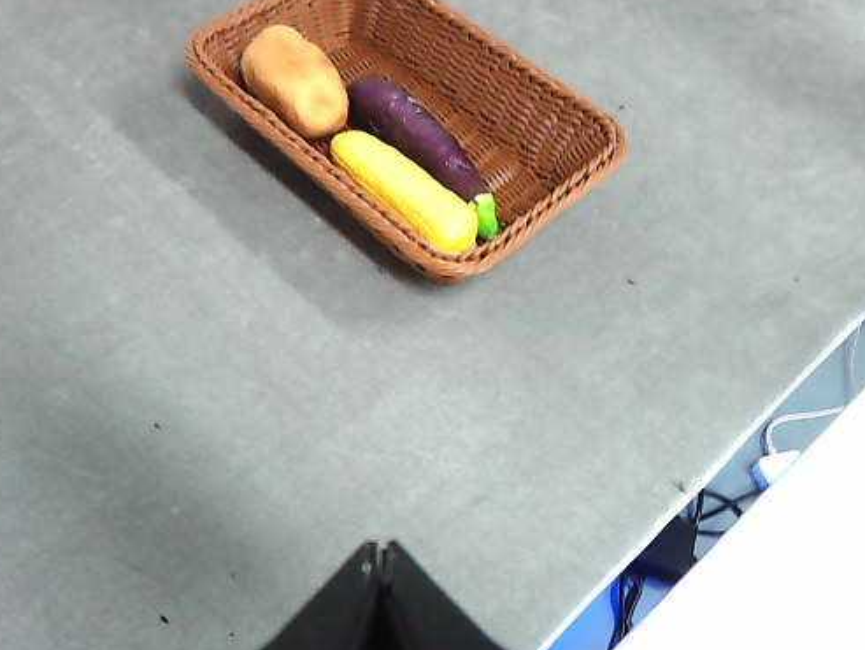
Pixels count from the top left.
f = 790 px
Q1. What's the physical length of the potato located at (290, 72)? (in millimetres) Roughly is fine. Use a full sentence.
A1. Tip to tip, the potato located at (290, 72) measures about 93 mm.

